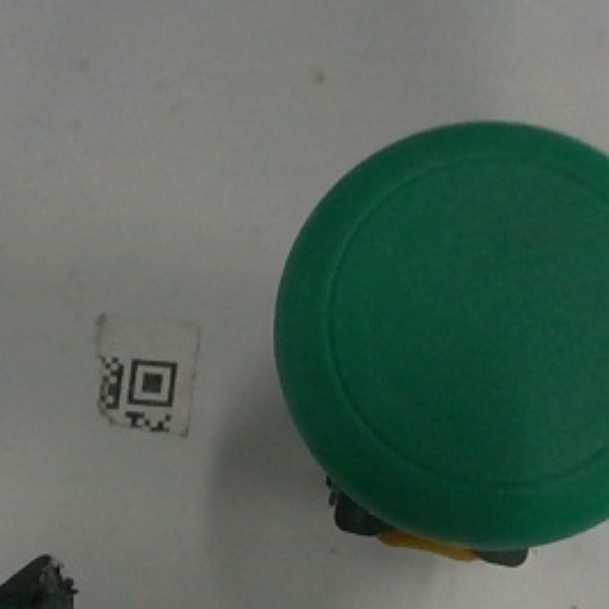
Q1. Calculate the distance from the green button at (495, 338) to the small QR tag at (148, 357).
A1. 88 mm

